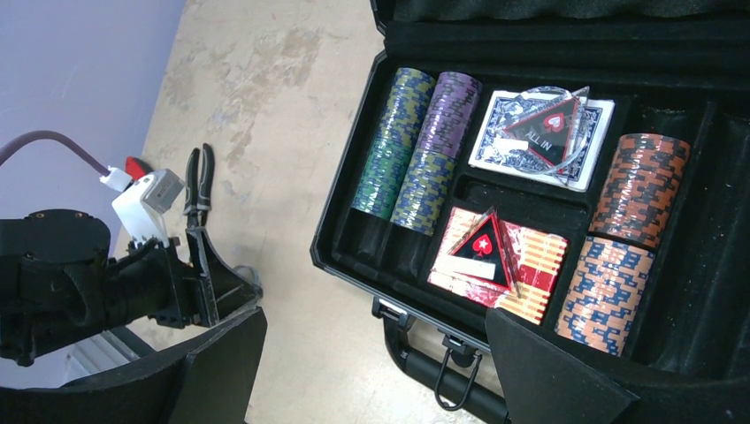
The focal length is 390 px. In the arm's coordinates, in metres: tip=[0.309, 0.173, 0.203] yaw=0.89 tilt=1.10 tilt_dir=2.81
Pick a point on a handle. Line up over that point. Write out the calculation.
Handle: pixel (420, 367)
Spot straight below the gripper: (511, 313)
Gap right in the picture ≈ -0.072 m
Gap up in the picture ≈ -0.043 m
Picture right, in the arm's axes = (cos(yaw), sin(yaw)) = (cos(0.89), sin(0.89)) = (0.629, 0.777)
Picture up, in the arm's axes = (-sin(yaw), cos(yaw)) = (-0.777, 0.629)
Move = gap right × picture right + gap up × picture up = -0.072 × (0.629, 0.777) + (-0.043) × (-0.777, 0.629) = (-0.012, -0.083) m
Goal = tip + move = (0.309, 0.173) + (-0.012, -0.083) = (0.297, 0.090) m
Distance to move = √((-0.012)² + (-0.083)²) = 0.084 m
Already lined up (within 0.02 m)? 0.084 ≥ 0.02, so no
